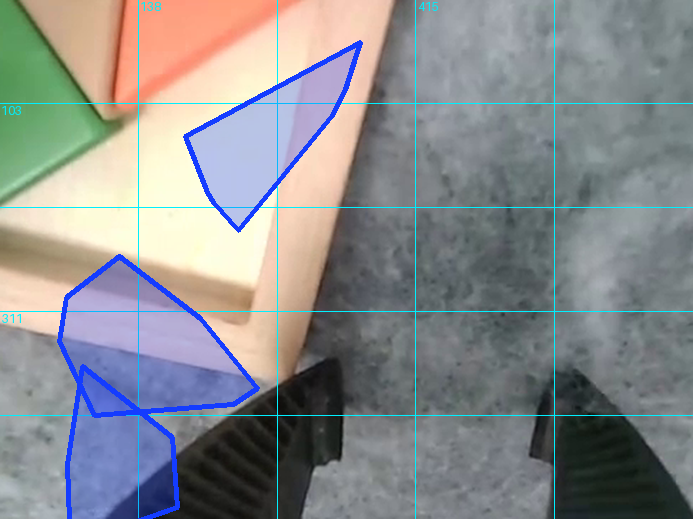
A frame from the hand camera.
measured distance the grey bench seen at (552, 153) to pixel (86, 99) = 7.1 cm
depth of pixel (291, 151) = 9.8 cm
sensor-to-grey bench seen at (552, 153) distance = 10.2 cm
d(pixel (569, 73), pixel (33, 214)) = 8.9 cm
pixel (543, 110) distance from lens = 10.0 cm
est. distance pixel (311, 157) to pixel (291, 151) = 0.3 cm
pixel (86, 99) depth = 9.6 cm
